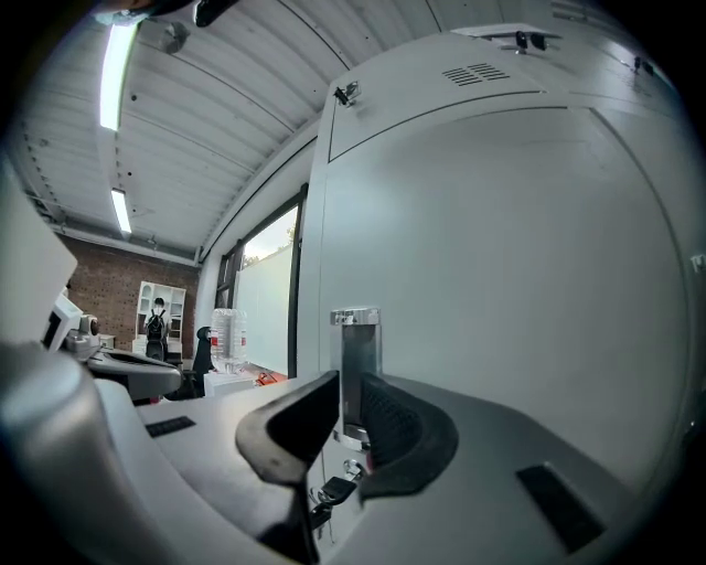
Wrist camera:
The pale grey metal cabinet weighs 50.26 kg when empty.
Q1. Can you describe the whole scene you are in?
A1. You are right up against a pale grey metal cabinet, with your gripper's dark fingers near its metal handle and a set of keys hanging below. Behind, to the left, is a room with a brick wall, a large window, a pack of bottled water and lit ceiling lights. A person wearing a backpack stands near white shelves at the far end.

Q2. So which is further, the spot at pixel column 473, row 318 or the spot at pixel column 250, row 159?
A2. spot at pixel column 250, row 159

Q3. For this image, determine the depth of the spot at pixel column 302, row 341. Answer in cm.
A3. 13.6

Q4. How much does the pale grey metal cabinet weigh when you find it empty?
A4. 50.26 kg

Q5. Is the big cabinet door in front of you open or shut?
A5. The big cabinet door is shut.

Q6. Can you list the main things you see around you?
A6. Metal cabinet, keys, bottled water, window, person, shelves, ceiling lights

